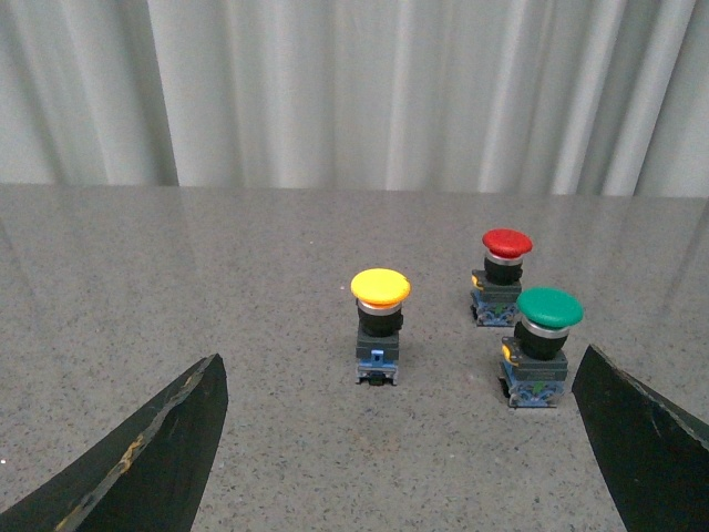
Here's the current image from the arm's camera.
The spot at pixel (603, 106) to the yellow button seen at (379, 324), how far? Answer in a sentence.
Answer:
Measured in 3D, the distance from the spot at pixel (603, 106) to the yellow button seen at (379, 324) is 21.4 inches.
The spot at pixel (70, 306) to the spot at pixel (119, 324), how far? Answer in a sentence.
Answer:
Measured in 3D, the distance from the spot at pixel (70, 306) to the spot at pixel (119, 324) is 2.5 inches.
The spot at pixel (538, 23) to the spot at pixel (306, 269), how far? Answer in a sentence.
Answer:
Measured in 3D, the distance from the spot at pixel (538, 23) to the spot at pixel (306, 269) is 17.4 inches.
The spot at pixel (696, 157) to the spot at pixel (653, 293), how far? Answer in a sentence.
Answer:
Measured in 3D, the distance from the spot at pixel (696, 157) to the spot at pixel (653, 293) is 14.0 inches.
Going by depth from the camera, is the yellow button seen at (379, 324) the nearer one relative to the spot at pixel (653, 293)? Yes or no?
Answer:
yes
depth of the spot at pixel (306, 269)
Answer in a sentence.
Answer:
The distance from the camera to the spot at pixel (306, 269) is 18.2 inches.
